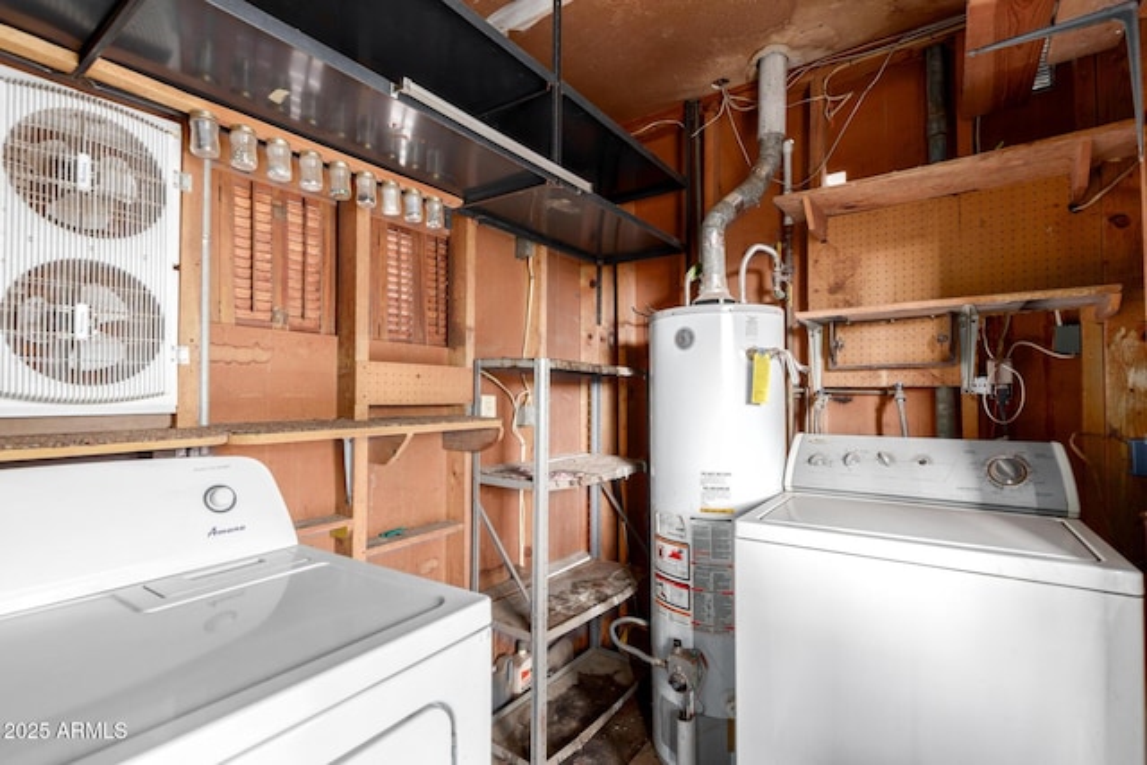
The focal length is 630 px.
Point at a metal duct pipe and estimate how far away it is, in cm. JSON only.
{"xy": [755, 180], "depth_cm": 181.8}
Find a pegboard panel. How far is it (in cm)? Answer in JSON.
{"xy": [956, 248], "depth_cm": 162.6}
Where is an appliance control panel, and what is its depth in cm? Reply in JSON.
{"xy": [936, 470], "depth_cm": 144.3}
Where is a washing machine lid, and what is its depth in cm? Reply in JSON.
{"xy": [945, 540], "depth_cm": 114.4}
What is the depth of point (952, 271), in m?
1.631
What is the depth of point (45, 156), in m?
1.035
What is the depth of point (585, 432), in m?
2.236
